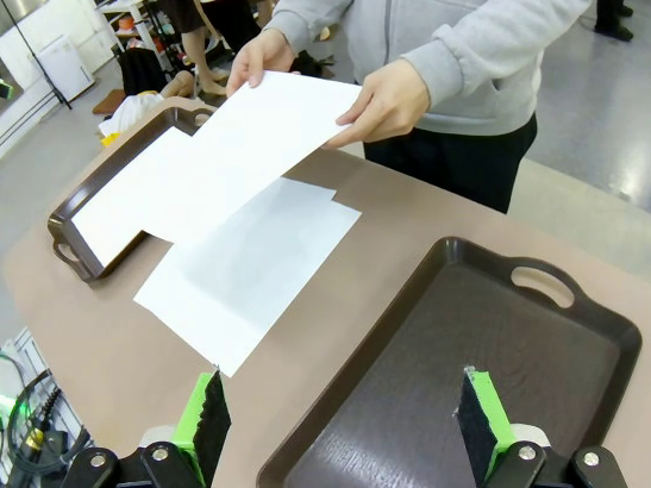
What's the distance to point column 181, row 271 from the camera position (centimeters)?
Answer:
63.6cm
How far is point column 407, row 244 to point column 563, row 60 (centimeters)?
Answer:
240.4cm
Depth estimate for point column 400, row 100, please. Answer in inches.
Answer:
18.0in
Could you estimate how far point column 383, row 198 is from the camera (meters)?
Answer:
0.630m
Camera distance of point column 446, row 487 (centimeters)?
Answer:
37.5cm
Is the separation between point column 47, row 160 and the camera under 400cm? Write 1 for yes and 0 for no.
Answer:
1
